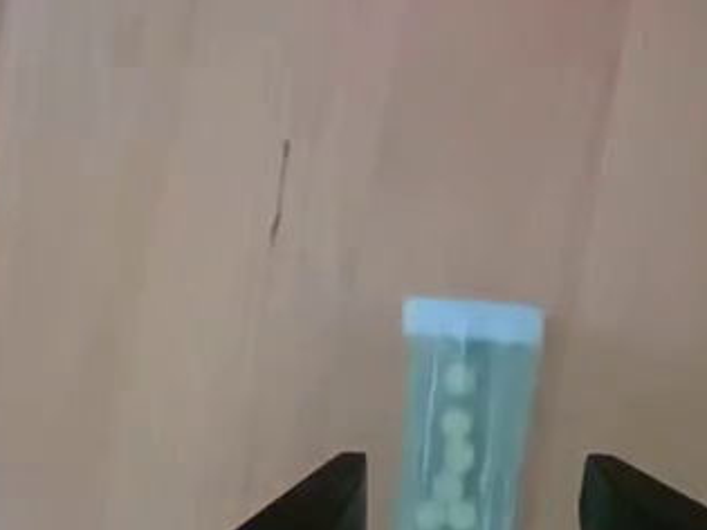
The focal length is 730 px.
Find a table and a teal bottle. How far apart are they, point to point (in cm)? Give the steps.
Table: at (88, 297), depth ≈ 16.6 cm
Teal bottle: at (458, 472), depth ≈ 15.0 cm
Offset in the image plane ≈ 9.2 cm
Depth offset = 16.6 − 15.0 = 1.6 cm
Straight-line distance = √(offset in the image plane² + depth offset²) = √(9.2² + 1.6²) = 9.3 cm
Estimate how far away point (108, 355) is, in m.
0.165
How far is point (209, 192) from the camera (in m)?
0.163
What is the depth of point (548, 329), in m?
0.153
